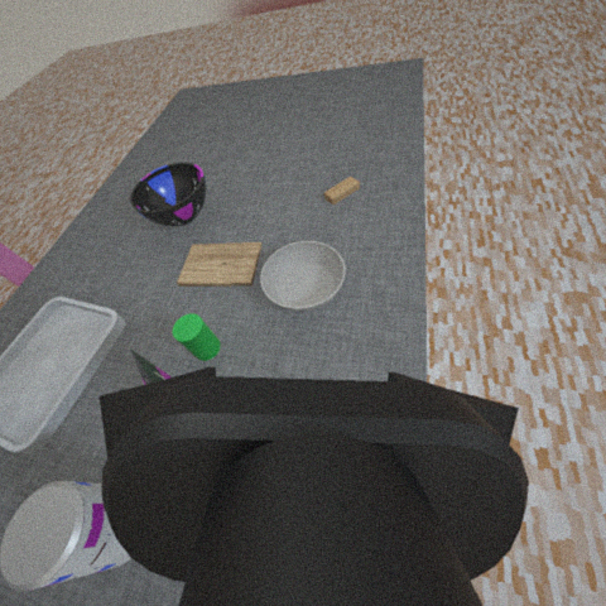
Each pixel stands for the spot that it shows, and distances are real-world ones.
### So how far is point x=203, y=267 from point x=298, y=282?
17.4 centimeters.

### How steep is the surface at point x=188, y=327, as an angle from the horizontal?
0°.

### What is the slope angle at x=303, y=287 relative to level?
0°.

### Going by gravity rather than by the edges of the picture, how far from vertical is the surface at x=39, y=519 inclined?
90°.

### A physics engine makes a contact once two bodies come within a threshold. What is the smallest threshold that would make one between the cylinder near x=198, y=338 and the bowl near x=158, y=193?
22.8 centimeters.

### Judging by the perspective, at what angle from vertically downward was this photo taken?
34°.

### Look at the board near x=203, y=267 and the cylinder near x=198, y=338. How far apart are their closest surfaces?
9.2 centimeters.

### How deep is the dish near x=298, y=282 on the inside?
3.2 centimeters.

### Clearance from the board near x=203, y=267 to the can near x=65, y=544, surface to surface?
29.4 centimeters.

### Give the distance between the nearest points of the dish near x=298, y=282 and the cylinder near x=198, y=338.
9.2 centimeters.

